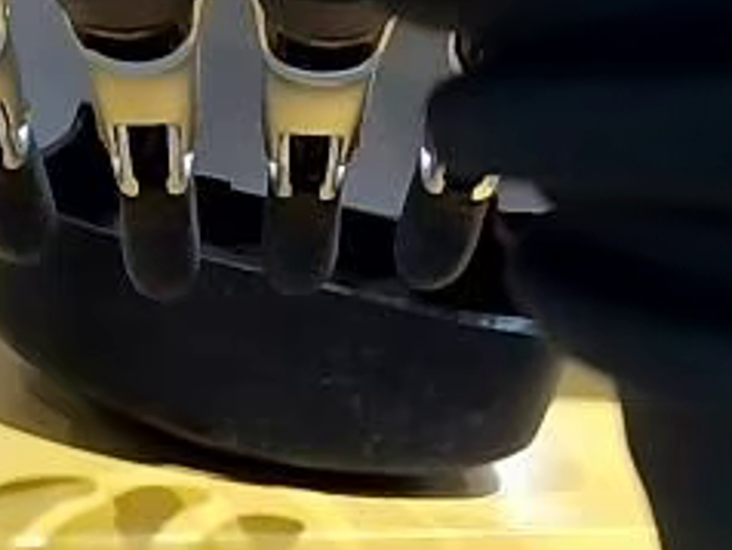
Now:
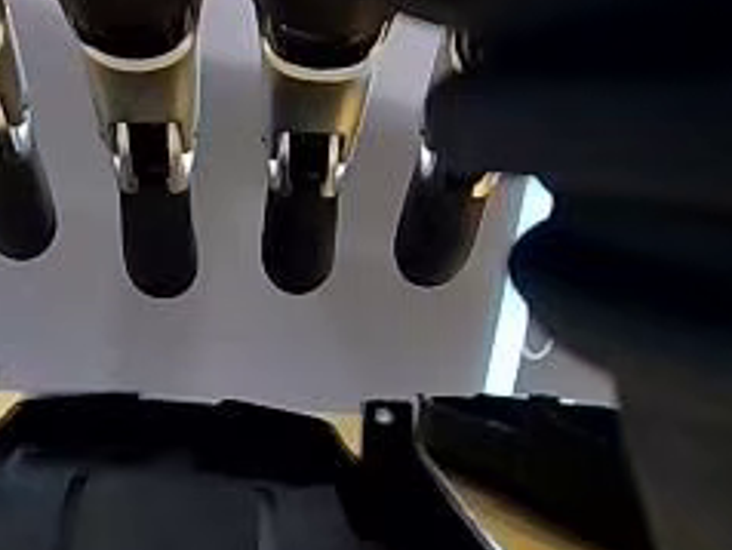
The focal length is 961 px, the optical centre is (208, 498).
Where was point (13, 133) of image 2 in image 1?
on the gripper
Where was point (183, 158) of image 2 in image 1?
on the gripper
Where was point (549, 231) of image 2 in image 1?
on the gripper
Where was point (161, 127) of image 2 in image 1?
on the gripper
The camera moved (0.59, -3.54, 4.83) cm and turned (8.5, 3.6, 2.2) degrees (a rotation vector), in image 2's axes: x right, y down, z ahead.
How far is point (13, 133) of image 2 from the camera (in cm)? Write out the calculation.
Match in image 1: it moves with the camera, so can't triangulate
Estimated depth ~ 16.8 cm
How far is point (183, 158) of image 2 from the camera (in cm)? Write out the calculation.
Match in image 1: it moves with the camera, so can't triangulate
Estimated depth ~ 19.3 cm
